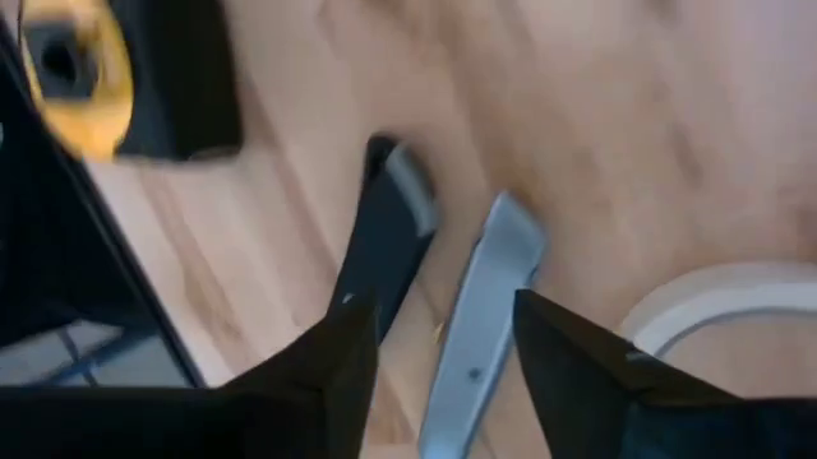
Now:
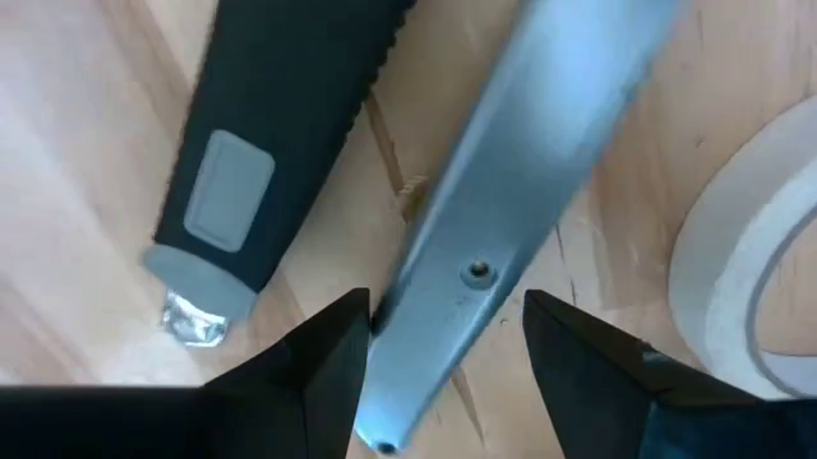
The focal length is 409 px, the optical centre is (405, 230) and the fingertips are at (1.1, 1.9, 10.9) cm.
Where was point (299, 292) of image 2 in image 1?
[389, 374]
